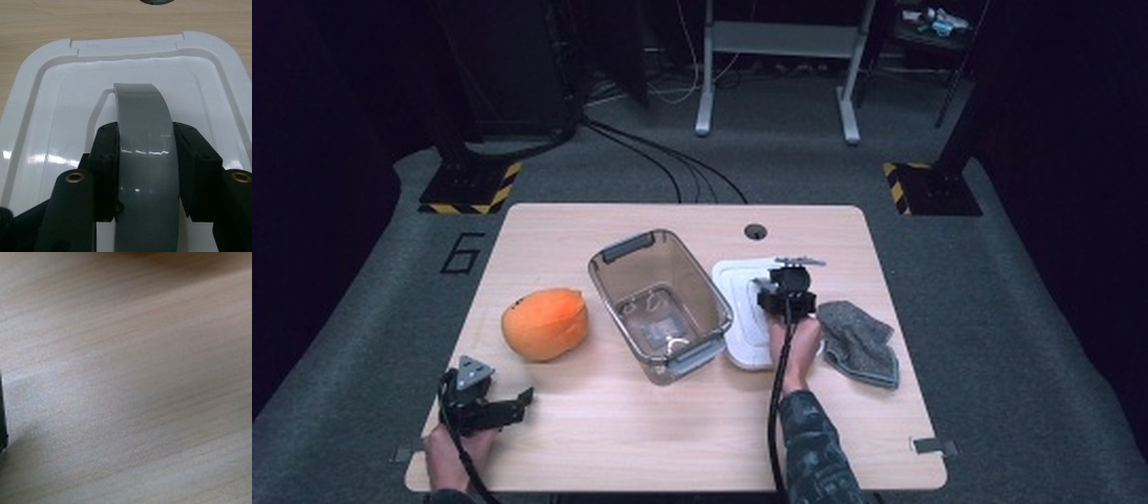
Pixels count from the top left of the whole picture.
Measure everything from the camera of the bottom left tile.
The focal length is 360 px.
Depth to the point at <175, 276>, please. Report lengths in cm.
about 13.2 cm
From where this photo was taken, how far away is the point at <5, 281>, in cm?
about 13.2 cm
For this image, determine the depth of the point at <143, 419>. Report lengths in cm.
about 10.8 cm
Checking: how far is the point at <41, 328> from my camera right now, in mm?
about 123 mm
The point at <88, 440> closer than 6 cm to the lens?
nope
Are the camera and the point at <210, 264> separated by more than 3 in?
yep
